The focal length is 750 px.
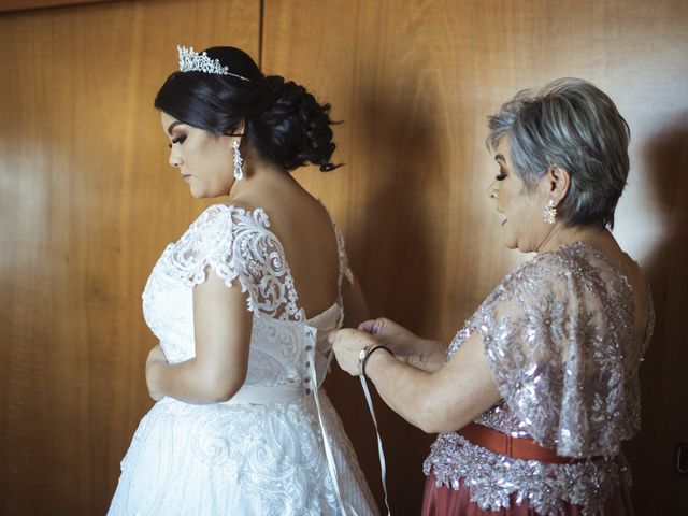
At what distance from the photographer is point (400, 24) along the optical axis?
89.4 inches

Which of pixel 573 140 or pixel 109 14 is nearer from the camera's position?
pixel 573 140

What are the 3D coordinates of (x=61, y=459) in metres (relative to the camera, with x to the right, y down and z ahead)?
(-1.11, 0.79, 2.96)

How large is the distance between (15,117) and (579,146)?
2.40 m

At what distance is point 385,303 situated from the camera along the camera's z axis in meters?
2.38

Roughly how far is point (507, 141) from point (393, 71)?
0.93 meters

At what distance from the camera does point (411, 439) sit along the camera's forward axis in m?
2.36

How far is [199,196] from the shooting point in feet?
5.70

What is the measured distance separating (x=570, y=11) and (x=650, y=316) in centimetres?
96

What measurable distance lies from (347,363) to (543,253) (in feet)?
1.53

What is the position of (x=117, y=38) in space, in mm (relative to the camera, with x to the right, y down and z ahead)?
(-829, -805, 2748)

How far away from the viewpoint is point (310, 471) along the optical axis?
164 cm

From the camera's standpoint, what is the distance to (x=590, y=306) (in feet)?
4.20

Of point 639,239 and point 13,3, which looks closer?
point 639,239

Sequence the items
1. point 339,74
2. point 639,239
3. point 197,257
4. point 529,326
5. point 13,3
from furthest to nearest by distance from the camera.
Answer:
point 13,3 → point 339,74 → point 639,239 → point 197,257 → point 529,326

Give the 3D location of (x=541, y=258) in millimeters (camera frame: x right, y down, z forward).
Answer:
(346, 1, 1315)

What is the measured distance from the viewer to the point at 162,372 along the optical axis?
161cm

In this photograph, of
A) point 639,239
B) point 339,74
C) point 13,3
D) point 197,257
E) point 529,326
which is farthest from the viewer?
point 13,3

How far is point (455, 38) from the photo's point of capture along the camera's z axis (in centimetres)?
220

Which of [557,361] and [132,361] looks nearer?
[557,361]

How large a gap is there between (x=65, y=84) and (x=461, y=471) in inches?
85.9

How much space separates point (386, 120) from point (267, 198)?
2.74 feet

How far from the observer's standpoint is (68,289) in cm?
291
